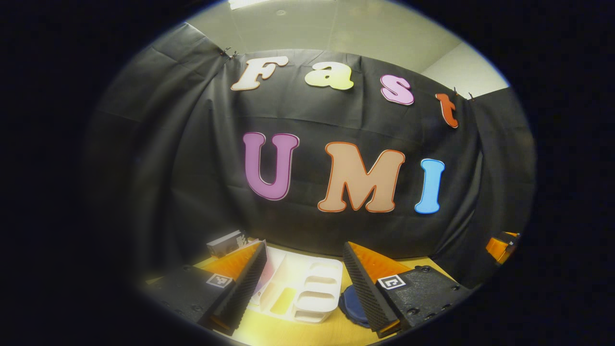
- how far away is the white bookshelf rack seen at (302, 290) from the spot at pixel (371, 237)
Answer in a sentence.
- In the real scene, the spot at pixel (371, 237) and the white bookshelf rack seen at (302, 290) are separated by 0.399 m, point to point.
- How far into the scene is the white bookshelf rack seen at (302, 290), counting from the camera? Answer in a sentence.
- The range from the camera to the white bookshelf rack seen at (302, 290) is 0.279 m.
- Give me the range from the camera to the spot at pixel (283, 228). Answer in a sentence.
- The spot at pixel (283, 228) is at a depth of 0.649 m.
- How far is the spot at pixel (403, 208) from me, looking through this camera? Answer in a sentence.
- From the viewpoint of this photo, the spot at pixel (403, 208) is 0.527 m away.
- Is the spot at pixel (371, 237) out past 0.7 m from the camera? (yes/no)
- no
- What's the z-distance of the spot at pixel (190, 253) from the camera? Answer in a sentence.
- From the viewpoint of this photo, the spot at pixel (190, 253) is 0.554 m away.
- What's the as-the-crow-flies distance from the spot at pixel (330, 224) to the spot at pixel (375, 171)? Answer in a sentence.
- The spot at pixel (330, 224) and the spot at pixel (375, 171) are 0.295 m apart.
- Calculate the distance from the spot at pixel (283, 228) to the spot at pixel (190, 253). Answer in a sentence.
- From the spot at pixel (283, 228) to the spot at pixel (190, 253) it is 0.586 m.
